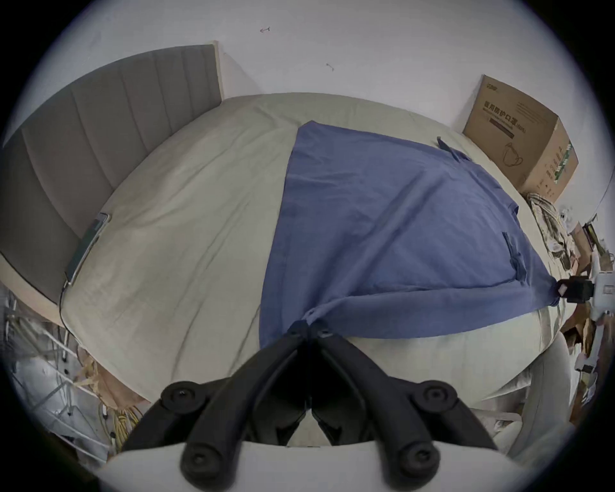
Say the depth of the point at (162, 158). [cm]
Somewhere near 33.4 cm.
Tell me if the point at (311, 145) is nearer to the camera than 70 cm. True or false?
True
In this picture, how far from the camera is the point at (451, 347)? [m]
0.138 m, roughly.
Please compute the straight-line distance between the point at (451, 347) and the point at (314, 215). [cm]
Around 22.8 cm, point to point.
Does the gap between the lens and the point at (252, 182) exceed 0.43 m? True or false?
False
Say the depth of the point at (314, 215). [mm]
The depth is 225 mm.
